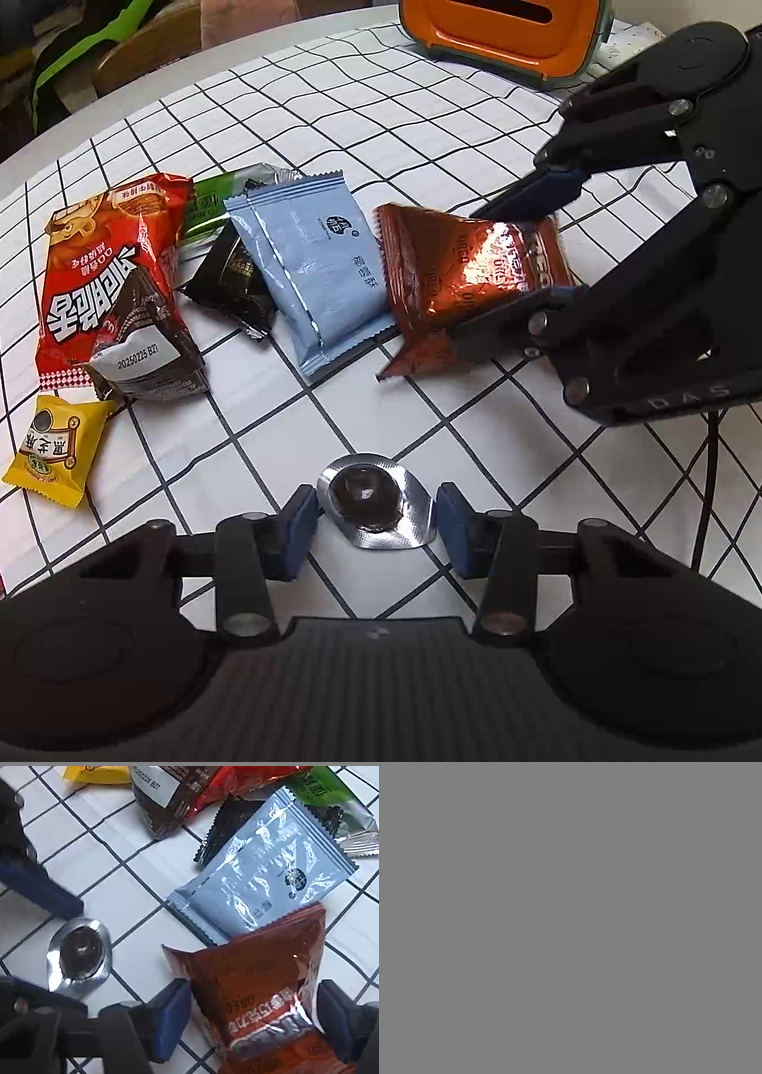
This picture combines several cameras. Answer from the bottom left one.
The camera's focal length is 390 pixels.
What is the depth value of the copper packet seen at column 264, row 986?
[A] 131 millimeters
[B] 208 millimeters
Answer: A
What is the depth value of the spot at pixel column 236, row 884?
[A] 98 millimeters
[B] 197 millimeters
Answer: B
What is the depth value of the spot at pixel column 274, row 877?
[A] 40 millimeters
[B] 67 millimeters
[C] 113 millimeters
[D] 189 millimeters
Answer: D
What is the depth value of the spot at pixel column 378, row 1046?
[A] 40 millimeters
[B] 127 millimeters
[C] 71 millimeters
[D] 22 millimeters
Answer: C
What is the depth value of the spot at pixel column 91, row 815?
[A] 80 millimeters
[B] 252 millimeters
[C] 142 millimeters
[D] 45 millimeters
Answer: B
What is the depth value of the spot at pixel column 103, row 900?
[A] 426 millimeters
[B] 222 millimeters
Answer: B
